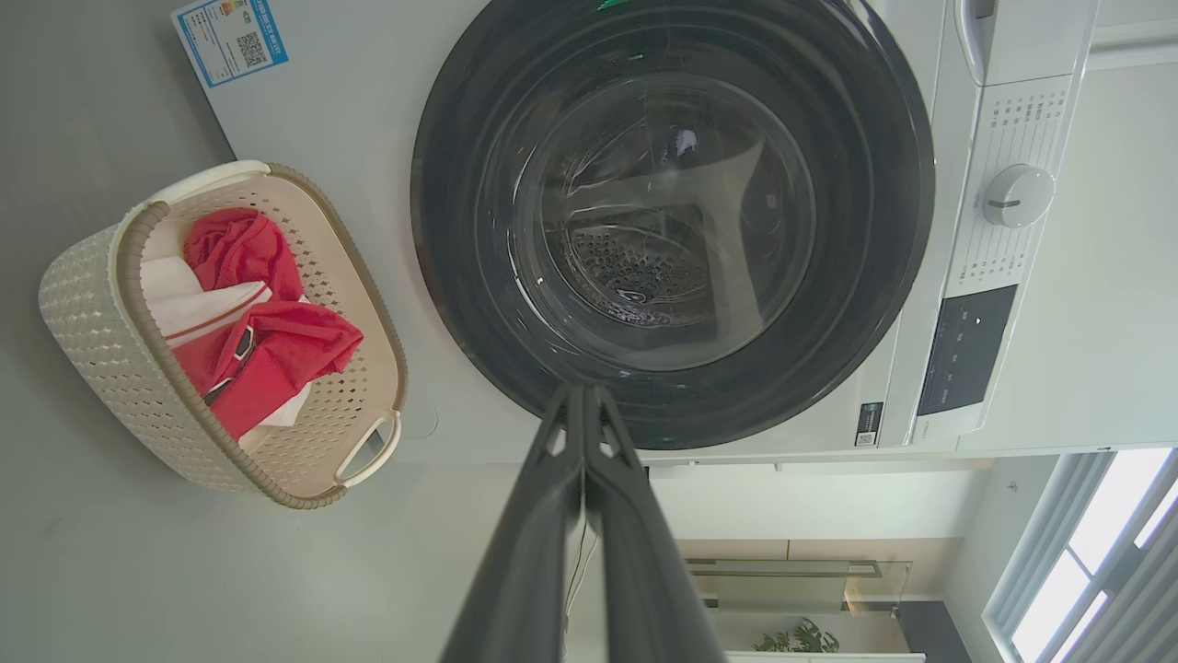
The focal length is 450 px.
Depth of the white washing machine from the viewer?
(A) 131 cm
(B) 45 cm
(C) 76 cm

(B) 45 cm

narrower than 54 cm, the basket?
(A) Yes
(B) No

(A) Yes

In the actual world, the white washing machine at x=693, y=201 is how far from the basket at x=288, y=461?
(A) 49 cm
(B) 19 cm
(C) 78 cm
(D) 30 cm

(A) 49 cm

